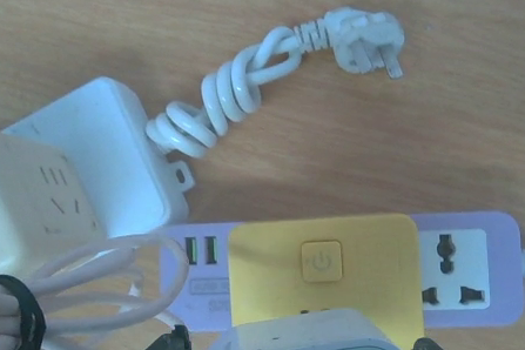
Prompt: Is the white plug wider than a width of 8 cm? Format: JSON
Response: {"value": false}

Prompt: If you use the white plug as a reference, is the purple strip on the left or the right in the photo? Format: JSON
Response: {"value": "left"}

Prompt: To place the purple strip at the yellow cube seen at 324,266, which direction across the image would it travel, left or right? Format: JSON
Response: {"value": "right"}

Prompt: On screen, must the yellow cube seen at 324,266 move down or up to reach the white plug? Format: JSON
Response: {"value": "up"}

